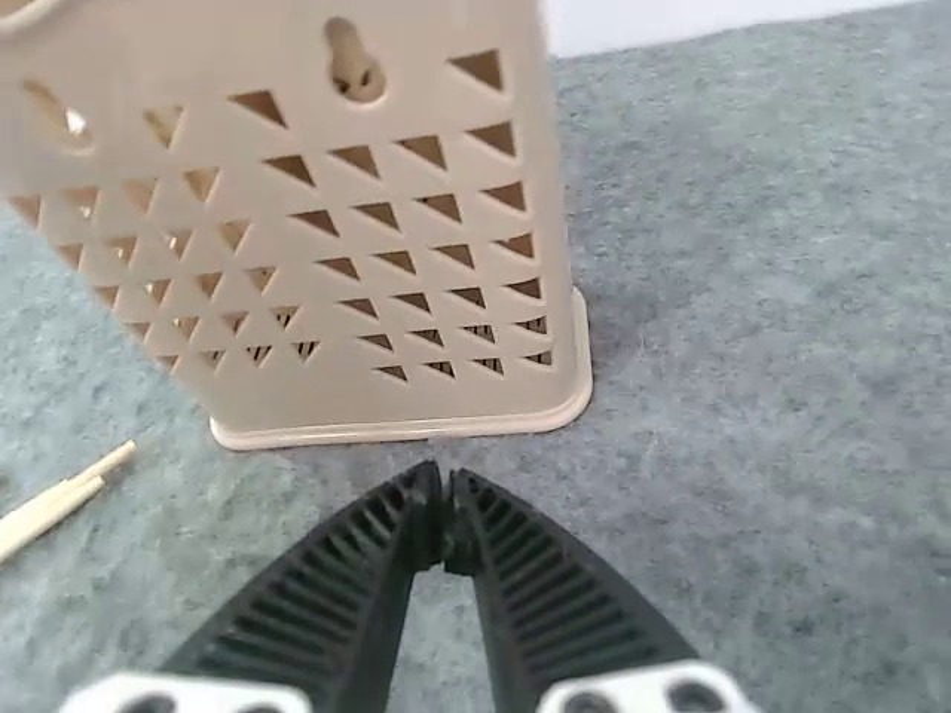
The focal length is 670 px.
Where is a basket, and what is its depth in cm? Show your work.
Location: (373, 223)
Edge pixels: (33, 225), (565, 225)
Apparent size = 565 − 33 = 532 px
Actual size ≈ 13.5 cm
Distance from the camera = focal length × actual size / apparent size = 670 × 13.5 / 532 = 17.0 cm
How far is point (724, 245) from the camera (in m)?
0.267
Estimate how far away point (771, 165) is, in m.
0.293
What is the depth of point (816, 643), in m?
0.171
